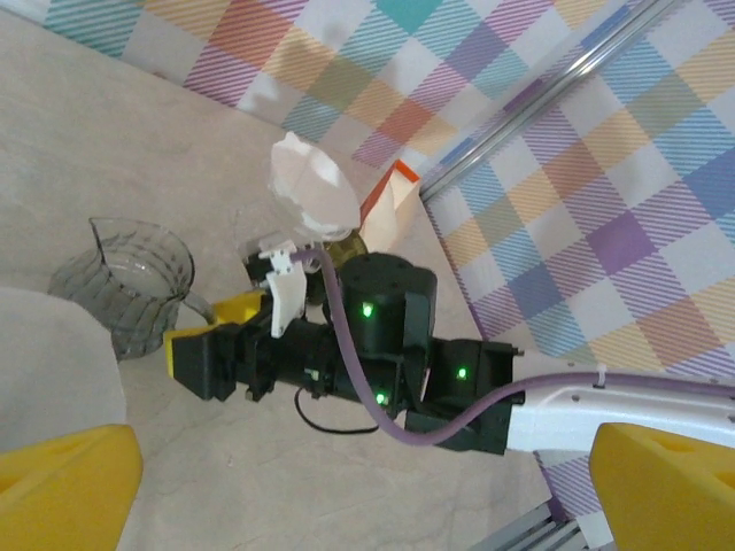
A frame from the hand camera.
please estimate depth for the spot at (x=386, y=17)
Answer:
26.7 inches.
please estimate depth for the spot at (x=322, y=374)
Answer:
13.8 inches.
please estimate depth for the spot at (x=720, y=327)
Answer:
27.0 inches.
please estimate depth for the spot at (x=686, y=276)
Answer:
28.5 inches.
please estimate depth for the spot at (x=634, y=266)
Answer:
30.7 inches.
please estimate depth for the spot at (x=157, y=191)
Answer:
20.9 inches.
